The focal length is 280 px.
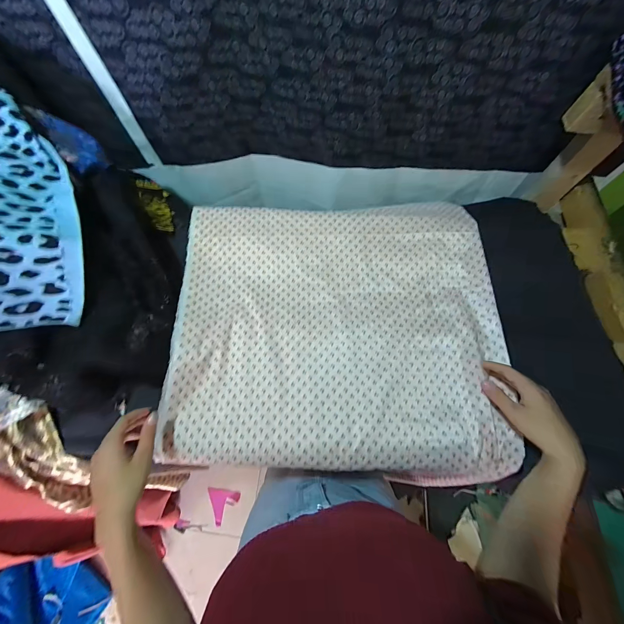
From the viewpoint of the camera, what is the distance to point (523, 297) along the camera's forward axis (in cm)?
60.9

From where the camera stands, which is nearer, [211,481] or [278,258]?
[278,258]

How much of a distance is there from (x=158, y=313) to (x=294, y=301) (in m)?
0.231

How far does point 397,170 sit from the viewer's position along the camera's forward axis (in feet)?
2.322

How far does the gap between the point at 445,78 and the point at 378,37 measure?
0.461 feet

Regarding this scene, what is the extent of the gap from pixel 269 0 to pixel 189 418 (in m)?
0.649

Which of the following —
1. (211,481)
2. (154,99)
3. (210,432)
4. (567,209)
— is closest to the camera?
(210,432)

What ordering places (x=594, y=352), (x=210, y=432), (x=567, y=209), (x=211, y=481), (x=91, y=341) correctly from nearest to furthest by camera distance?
(x=91, y=341) → (x=210, y=432) → (x=594, y=352) → (x=567, y=209) → (x=211, y=481)

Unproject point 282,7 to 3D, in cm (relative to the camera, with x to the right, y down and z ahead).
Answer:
(-4.6, -46.6, 42.4)

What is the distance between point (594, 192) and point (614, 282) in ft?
0.690

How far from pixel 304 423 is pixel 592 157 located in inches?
28.45

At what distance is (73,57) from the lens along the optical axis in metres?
0.473

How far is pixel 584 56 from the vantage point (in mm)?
448

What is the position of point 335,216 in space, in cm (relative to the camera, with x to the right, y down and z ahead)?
(4.9, -19.4, 56.5)

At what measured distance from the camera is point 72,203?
372mm

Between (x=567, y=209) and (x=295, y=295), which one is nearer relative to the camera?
(x=295, y=295)

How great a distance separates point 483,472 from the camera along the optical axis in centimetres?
40.9

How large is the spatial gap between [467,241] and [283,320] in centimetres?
39.1

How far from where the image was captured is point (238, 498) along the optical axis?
111.1 centimetres

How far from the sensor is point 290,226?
1.836 feet

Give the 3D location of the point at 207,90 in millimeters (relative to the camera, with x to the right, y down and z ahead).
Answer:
(-202, -428, 536)

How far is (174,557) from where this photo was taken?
1.025 meters

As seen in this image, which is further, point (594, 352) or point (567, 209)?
point (567, 209)
